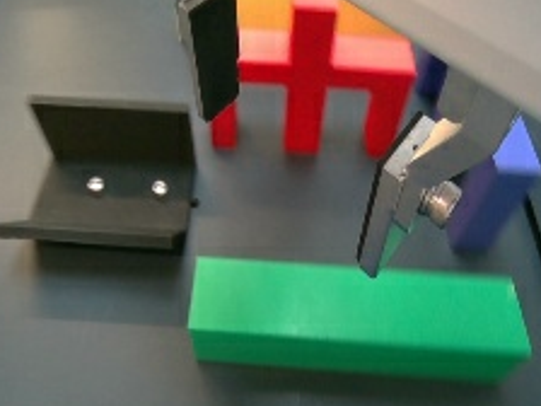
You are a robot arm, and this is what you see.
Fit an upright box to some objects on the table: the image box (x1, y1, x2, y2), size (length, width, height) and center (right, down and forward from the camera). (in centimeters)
green rectangular block: [188, 259, 531, 382]; [19.7, 4.0, 3.7]; [5.2, 6.5, 23.5] cm

